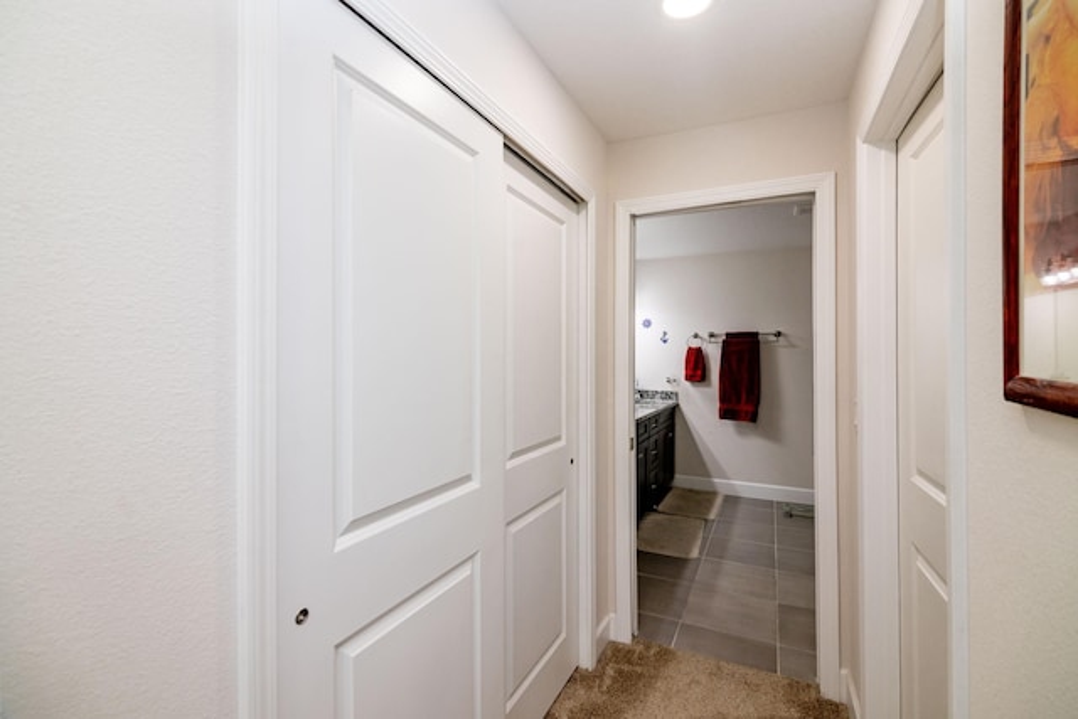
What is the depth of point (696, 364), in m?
4.71
